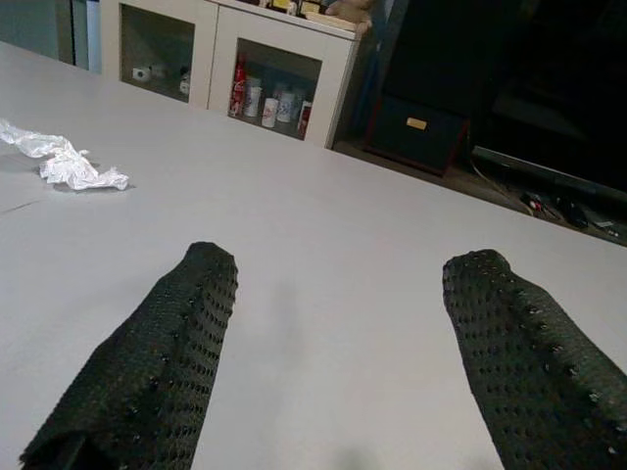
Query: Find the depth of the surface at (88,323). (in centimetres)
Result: approximately 21.5 centimetres
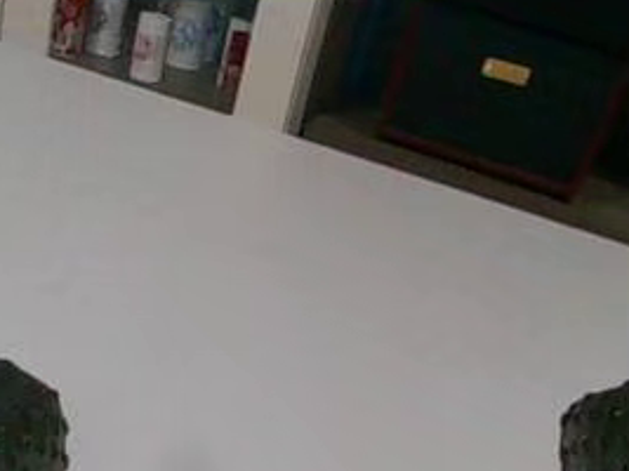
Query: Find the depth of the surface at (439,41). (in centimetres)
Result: approximately 105.2 centimetres
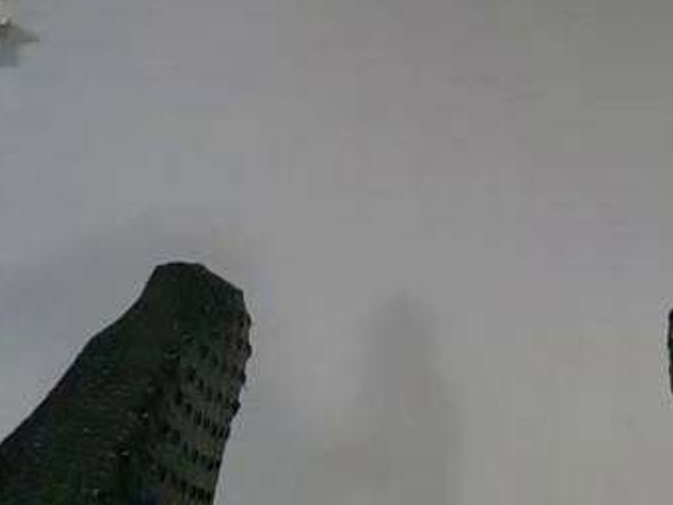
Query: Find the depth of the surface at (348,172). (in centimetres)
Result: approximately 27.6 centimetres
